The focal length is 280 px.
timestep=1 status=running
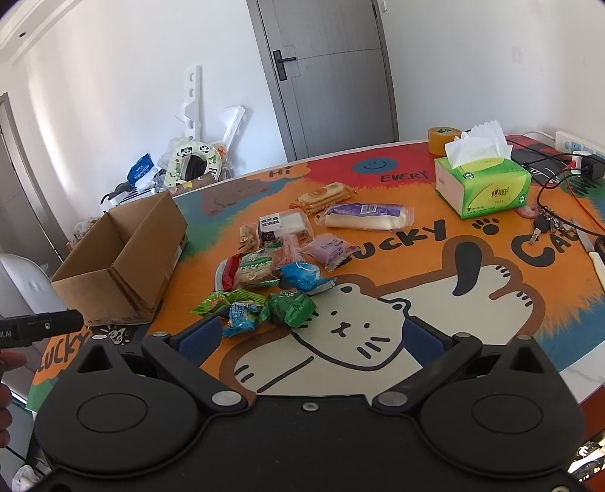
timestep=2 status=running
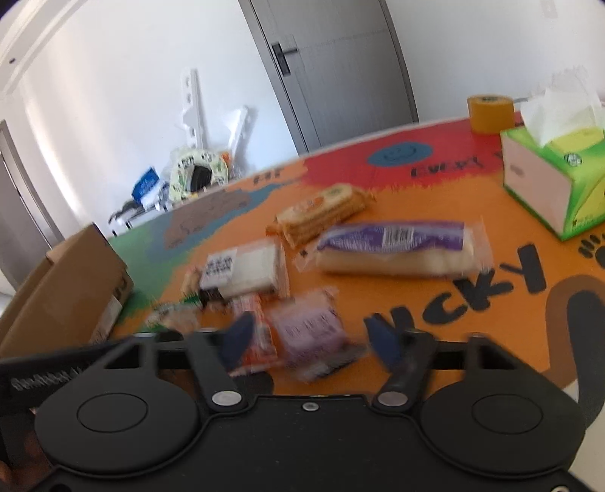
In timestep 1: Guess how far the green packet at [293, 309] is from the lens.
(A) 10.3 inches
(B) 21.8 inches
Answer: (A)
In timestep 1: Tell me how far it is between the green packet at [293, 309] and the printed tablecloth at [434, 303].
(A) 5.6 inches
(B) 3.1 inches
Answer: (A)
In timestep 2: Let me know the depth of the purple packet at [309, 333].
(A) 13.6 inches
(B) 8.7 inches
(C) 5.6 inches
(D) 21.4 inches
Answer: (C)
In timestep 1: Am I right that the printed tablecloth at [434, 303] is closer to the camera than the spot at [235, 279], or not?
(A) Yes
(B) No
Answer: (A)
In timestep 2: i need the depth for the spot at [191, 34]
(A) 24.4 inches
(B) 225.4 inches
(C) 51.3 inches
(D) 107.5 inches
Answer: (C)
